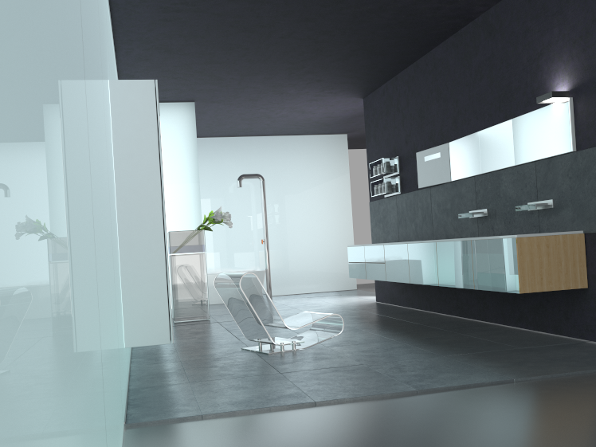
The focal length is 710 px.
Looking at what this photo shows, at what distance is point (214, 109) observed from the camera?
13.3 metres

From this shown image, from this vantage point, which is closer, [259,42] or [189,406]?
[189,406]

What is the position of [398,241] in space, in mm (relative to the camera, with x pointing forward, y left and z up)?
(11713, -1676, -292)

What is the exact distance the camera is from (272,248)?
16.6 metres

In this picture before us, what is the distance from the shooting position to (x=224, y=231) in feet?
53.7

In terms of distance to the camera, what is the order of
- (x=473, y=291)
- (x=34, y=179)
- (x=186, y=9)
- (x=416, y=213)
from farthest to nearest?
1. (x=416, y=213)
2. (x=473, y=291)
3. (x=186, y=9)
4. (x=34, y=179)

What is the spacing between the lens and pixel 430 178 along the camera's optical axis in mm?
10138

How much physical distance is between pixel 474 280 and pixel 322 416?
137 inches

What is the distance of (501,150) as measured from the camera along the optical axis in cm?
825

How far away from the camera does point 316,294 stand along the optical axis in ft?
53.3

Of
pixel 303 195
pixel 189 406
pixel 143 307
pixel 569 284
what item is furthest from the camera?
pixel 303 195

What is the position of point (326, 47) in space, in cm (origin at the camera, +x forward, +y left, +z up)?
(965, -39, 239)

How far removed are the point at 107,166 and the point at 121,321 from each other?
1.41m

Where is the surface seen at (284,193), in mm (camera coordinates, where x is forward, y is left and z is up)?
(16716, 308, 713)

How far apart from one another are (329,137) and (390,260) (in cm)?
748

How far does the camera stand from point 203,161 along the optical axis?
16.3m

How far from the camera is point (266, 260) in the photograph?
1578cm

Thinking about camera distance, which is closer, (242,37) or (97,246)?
(97,246)

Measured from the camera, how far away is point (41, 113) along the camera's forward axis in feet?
4.38

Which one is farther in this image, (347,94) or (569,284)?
(347,94)

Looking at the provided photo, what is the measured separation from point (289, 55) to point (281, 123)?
5.26 metres

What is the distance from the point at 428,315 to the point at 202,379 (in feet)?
16.1

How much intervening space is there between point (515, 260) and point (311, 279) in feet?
33.6
